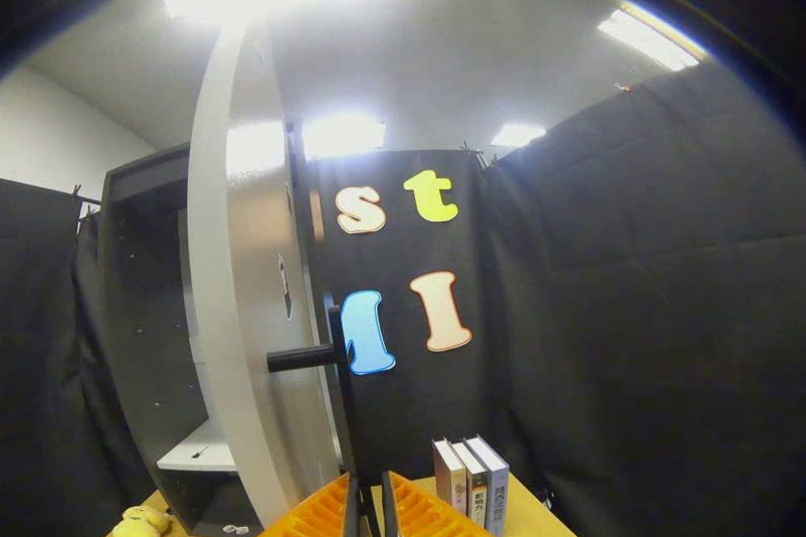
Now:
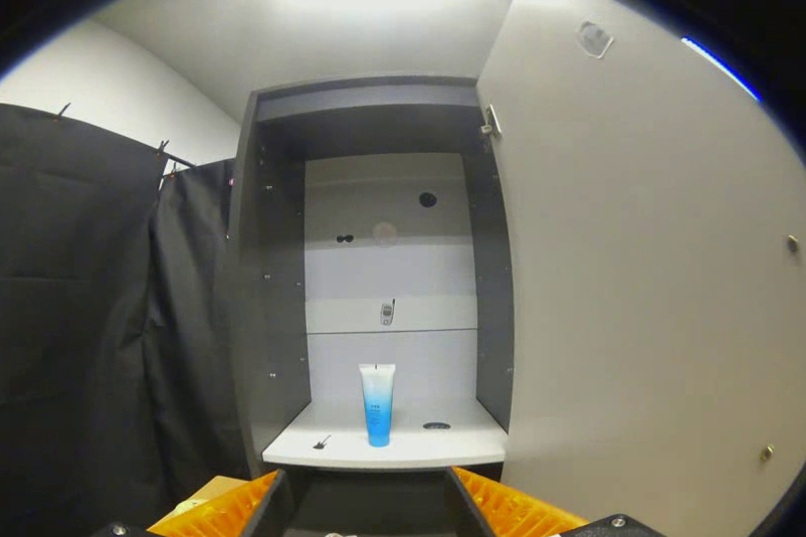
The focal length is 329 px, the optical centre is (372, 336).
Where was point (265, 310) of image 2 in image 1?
[146, 351]
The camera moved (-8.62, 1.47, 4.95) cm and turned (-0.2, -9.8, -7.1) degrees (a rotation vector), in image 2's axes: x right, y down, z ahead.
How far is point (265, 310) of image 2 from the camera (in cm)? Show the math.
Same point in image 1: (146, 351)
Lens distortion: too large to triangulate
Depth by eye ≈ 24.5 cm
